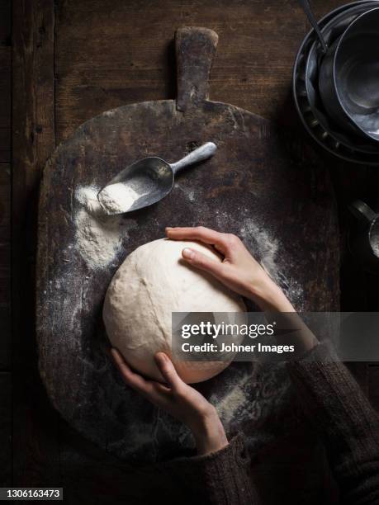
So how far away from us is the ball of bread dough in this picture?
103.6 centimetres
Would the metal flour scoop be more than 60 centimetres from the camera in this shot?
Yes
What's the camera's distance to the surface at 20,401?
115.3 centimetres
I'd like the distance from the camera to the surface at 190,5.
115.3 centimetres
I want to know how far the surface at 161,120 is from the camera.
112.3 centimetres
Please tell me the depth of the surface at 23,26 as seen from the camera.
114.5 centimetres
